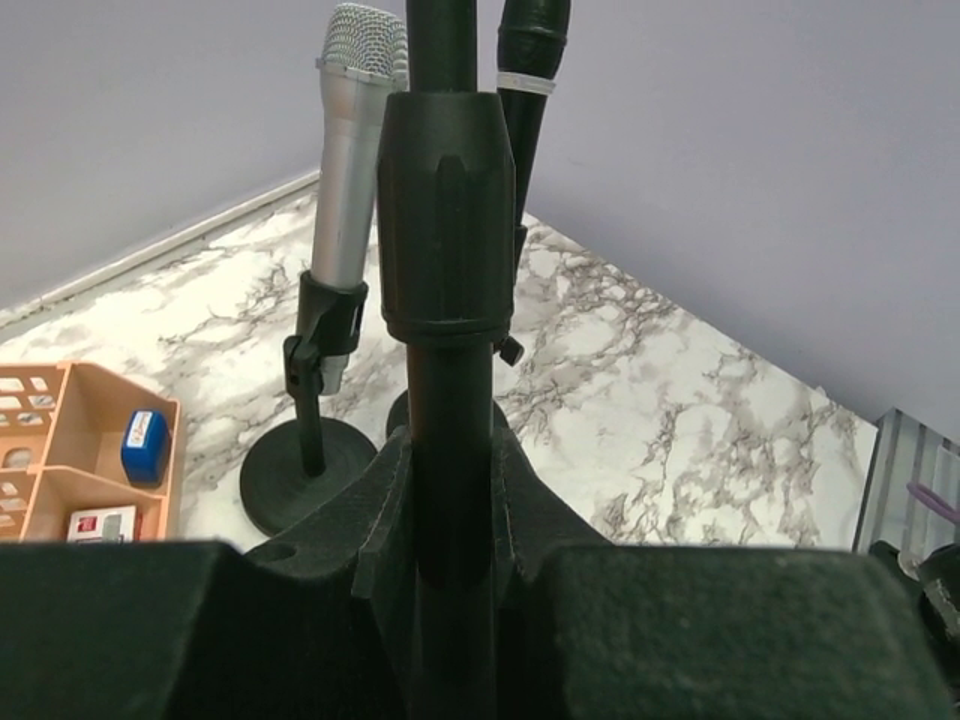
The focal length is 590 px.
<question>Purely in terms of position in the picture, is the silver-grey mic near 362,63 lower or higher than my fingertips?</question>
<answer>Higher</answer>
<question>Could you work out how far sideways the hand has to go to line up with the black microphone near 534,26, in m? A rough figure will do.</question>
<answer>Right: 0.04 m</answer>
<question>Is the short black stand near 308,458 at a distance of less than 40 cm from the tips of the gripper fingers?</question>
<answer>Yep</answer>
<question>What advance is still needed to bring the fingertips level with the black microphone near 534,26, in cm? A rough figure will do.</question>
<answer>31 cm</answer>
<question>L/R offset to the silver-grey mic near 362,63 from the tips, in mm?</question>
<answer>Left: 57 mm</answer>
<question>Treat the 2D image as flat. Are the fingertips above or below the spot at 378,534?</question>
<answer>Above</answer>
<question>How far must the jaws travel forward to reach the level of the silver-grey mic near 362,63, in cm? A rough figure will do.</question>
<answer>24 cm</answer>
